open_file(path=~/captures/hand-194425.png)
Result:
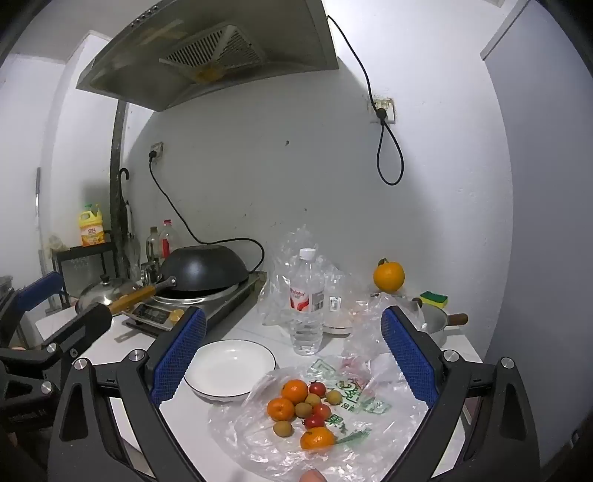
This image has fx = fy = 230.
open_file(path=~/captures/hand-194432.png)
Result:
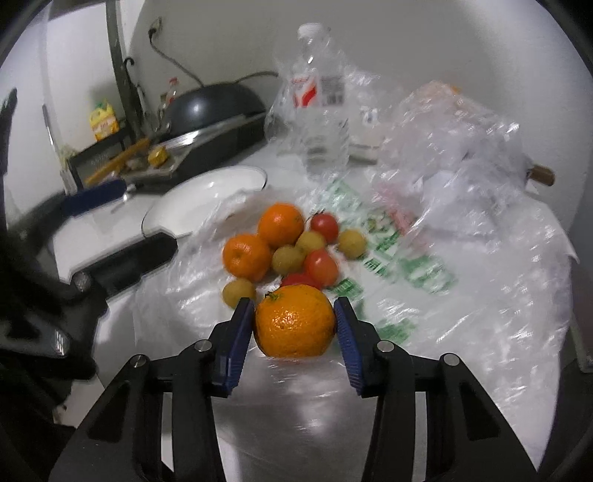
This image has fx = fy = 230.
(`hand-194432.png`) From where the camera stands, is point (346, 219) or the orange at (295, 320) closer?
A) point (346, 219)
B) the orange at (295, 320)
B
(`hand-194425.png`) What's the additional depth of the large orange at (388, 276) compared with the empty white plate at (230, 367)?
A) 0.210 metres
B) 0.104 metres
A
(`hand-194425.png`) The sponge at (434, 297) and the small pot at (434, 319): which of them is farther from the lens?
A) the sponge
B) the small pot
A
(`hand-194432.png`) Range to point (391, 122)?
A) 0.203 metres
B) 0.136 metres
A
